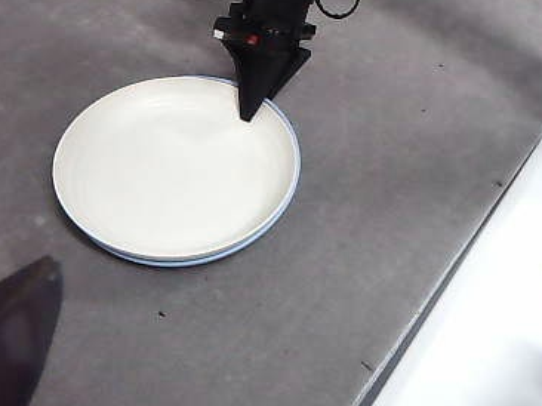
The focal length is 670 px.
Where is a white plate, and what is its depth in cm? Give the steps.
Pixel: (172, 182)
Endpoints: (54, 171), (298, 171)
Size in pixels = 298 - 54 = 244 px
Real size ≈ 20.8 cm
Depth = focal length * real size / size in pixels = 670 * 20.8 / 244 = 57.1 cm
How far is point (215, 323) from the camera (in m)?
0.509
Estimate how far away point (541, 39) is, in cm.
77.3
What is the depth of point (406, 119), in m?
0.668
